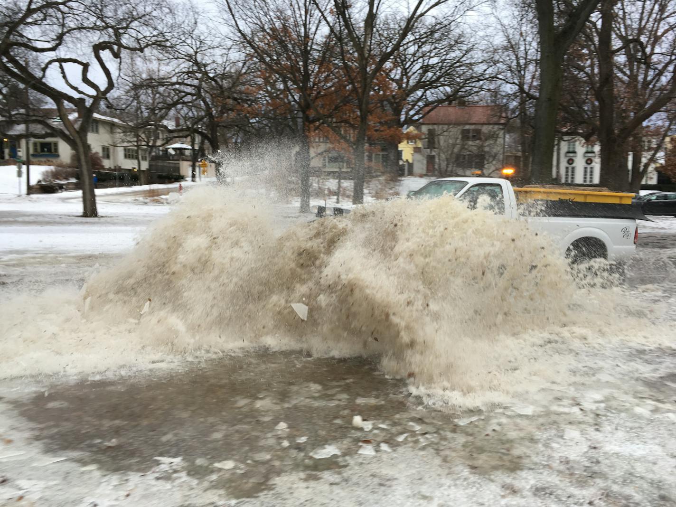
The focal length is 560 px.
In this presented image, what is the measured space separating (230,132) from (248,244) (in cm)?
3476

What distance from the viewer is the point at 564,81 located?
86.4 feet

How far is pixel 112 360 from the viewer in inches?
199

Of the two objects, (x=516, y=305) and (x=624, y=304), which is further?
(x=624, y=304)

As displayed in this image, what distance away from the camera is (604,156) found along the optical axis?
79.9 ft

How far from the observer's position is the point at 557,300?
21.3ft

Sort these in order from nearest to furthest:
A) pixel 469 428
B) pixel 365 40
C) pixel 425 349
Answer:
pixel 469 428, pixel 425 349, pixel 365 40

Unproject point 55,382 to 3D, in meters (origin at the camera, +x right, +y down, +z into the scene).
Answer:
(-2.31, 1.06, 4.59)

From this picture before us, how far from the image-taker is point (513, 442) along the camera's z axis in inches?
142

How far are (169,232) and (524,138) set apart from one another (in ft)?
106

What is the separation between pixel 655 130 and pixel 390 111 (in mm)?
18869

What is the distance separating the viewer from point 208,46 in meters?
24.9

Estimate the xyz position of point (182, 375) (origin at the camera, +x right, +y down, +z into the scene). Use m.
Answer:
(-1.34, 1.05, 4.83)

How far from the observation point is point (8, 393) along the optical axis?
434 centimetres

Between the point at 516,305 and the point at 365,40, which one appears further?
the point at 365,40

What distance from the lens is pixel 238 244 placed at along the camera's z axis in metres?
6.07

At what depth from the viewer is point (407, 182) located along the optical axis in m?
36.7

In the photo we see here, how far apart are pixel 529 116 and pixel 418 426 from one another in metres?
28.2

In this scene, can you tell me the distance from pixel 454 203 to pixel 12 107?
2377 cm

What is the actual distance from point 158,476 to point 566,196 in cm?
833

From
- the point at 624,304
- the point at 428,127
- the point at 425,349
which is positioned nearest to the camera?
the point at 425,349

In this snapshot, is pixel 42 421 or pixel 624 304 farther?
pixel 624 304

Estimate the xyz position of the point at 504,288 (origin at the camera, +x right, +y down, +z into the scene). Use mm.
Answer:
(1770, 370, 5949)
